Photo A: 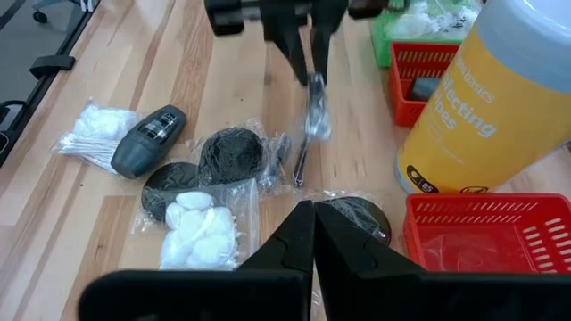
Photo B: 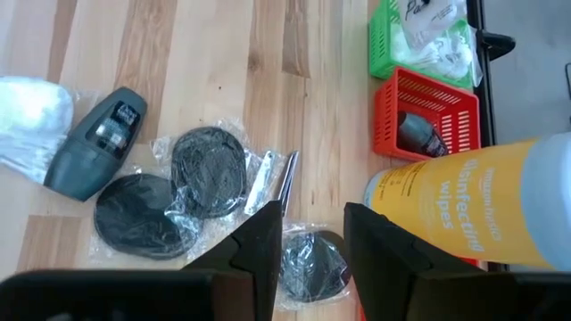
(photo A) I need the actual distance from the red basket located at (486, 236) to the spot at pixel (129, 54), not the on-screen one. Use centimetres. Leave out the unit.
55.3
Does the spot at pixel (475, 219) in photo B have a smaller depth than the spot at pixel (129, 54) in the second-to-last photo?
yes
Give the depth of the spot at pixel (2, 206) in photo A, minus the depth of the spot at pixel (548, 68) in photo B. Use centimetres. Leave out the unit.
-196.6
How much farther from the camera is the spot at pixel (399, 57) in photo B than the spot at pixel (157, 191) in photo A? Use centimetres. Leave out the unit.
5.2
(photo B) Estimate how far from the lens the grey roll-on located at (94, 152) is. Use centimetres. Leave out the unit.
23.4
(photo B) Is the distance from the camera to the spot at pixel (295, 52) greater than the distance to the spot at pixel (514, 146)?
yes
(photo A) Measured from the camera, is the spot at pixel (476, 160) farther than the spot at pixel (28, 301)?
no
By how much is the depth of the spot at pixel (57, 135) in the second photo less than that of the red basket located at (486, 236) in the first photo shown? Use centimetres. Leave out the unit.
5.9
